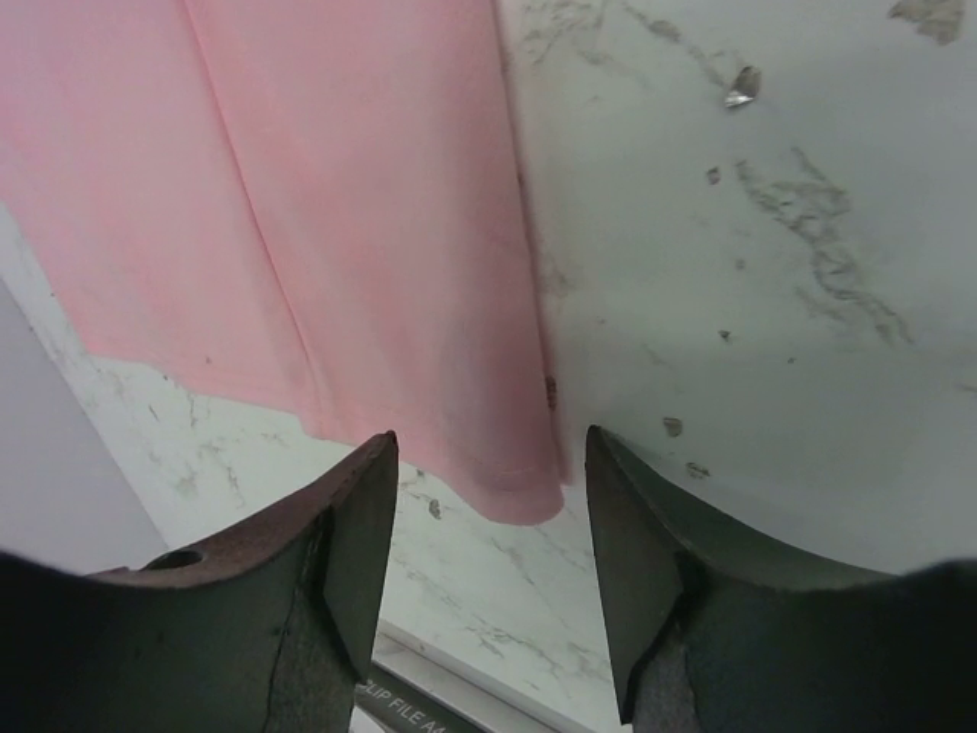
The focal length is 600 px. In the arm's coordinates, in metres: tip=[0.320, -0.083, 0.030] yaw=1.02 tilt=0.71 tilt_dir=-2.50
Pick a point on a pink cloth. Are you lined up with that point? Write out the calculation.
Pink cloth: at (263, 194)
Spot straight below the gripper: (525, 413)
Gap right in the picture ≈ -0.102 m
Gap up in the picture ≈ 0.037 m
Picture right, in the arm's axes = (cos(yaw), sin(yaw)) = (cos(1.02), sin(1.02)) = (0.523, 0.852)
Picture up, in the arm's axes = (-sin(yaw), cos(yaw)) = (-0.852, 0.523)
Move = gap right * picture right + gap up * picture up = -0.102 * (0.523, 0.852) + 0.037 * (-0.852, 0.523) = (-0.085, -0.068) m
New position = tip + move = (0.320, -0.083) + (-0.085, -0.068) = (0.235, -0.151) m
Distance to move = sqrt((-0.085)^2 + (-0.068)^2) = 0.109 m
Lined up (within 0.02 m)? 0.109 >= 0.02, so no
